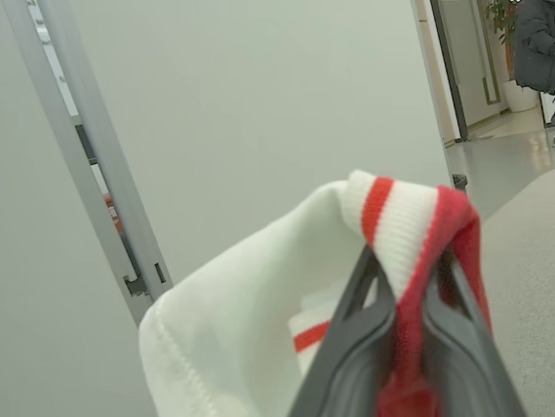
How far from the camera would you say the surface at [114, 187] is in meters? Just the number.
0.822
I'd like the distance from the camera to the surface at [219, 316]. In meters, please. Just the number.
0.126
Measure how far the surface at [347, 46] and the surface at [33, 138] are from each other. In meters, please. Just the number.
0.724
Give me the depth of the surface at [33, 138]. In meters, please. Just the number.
0.755
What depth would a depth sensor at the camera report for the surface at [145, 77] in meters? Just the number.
0.861
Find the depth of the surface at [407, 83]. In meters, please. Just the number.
1.338
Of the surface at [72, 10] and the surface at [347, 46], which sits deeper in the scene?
surface at [347, 46]
